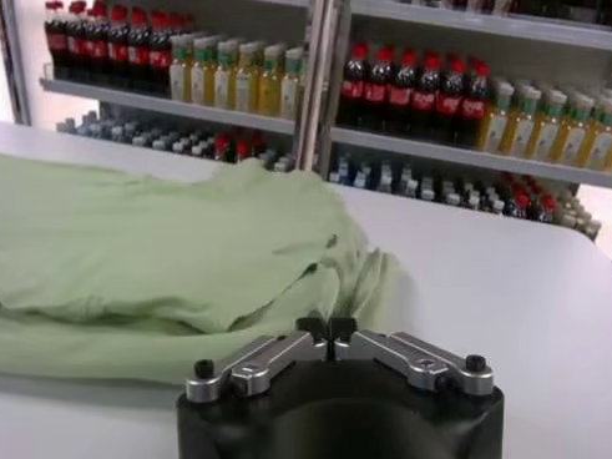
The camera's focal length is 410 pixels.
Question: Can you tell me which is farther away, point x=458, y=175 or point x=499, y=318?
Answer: That's point x=458, y=175.

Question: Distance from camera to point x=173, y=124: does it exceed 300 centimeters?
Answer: no

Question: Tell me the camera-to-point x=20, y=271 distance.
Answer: The camera is 31.6 centimeters from point x=20, y=271.

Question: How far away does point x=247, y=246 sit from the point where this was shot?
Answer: It's 38.6 centimeters away.

